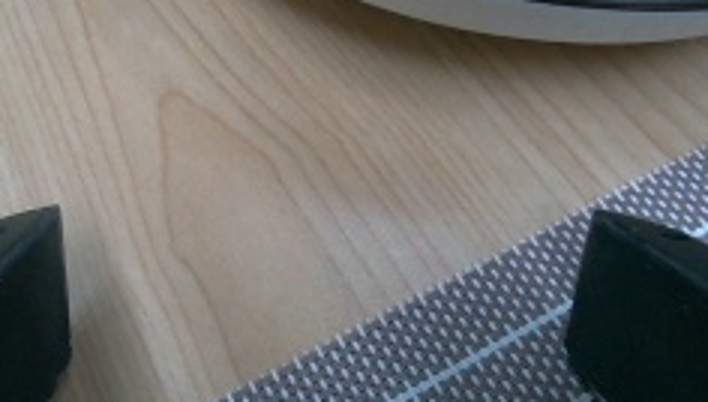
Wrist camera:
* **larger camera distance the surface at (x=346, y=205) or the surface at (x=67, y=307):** surface at (x=346, y=205)
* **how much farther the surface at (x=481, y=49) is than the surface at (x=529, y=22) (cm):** 3.0
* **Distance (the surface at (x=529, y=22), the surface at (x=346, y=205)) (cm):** 4.1
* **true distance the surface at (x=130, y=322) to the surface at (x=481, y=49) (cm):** 8.6
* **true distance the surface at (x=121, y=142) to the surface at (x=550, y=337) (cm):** 8.0
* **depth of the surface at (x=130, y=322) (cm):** 9.9
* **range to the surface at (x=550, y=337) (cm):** 10.7
